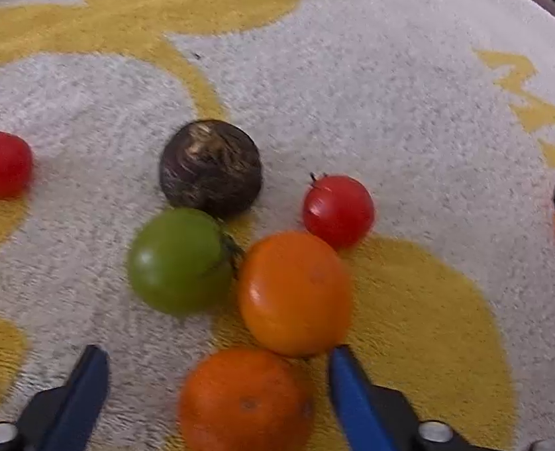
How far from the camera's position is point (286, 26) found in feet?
0.707

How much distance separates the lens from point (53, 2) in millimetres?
203

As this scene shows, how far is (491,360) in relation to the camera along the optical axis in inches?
5.80

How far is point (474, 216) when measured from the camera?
0.178 m

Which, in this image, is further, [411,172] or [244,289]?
[411,172]

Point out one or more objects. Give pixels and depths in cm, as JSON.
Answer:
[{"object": "dimpled orange mandarin", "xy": [246, 410], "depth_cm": 9.8}]

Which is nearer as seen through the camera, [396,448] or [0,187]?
[396,448]

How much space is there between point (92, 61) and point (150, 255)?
0.126 meters

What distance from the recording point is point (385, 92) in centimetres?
20.3

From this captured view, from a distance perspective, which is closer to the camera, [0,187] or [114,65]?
[0,187]

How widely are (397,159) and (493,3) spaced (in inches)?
9.87

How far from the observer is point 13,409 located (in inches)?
4.15

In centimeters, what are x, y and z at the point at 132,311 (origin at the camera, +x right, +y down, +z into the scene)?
(-4.9, 2.9, 13.1)

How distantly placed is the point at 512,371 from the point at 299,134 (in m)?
0.141

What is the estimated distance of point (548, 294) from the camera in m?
0.168

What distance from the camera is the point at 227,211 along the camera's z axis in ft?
0.472

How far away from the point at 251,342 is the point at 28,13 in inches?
9.22

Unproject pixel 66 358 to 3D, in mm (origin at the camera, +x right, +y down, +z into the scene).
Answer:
(-70, 45, 118)
